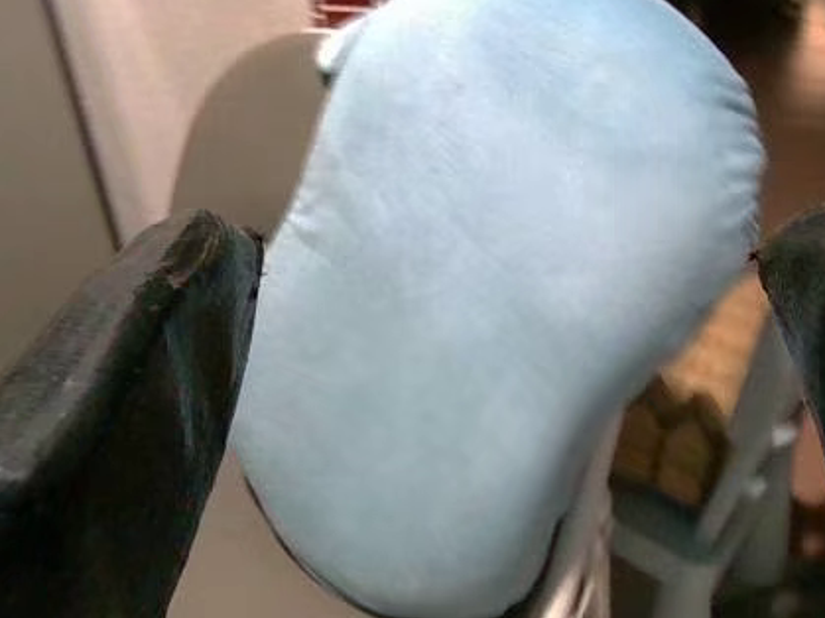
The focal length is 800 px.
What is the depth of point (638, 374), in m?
0.49
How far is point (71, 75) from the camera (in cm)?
86.1
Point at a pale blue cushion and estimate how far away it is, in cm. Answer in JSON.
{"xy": [507, 266], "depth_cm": 48.7}
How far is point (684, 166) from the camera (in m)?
0.47
